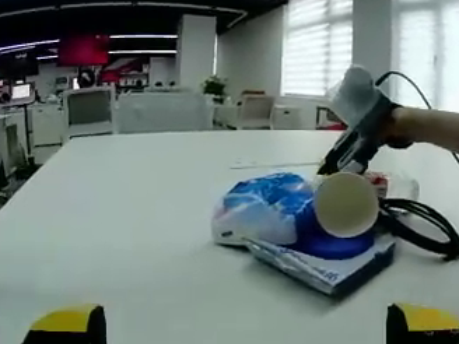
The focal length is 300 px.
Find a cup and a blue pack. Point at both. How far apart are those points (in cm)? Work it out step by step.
Cup: at (346, 203), depth ≈ 31.5 cm
Blue pack: at (321, 244), depth ≈ 30.1 cm
Difference across the image ≈ 5.1 cm
Depth difference = 31.5 − 30.1 = 1.4 cm
Straight-line distance = √(difference across the image² + depth difference²) = √(5.1² + 1.4²) = 5.3 cm
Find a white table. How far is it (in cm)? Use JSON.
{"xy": [91, 249], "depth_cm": 29.0}
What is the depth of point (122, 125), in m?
1.290
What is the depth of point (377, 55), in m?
2.922
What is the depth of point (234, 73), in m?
6.123
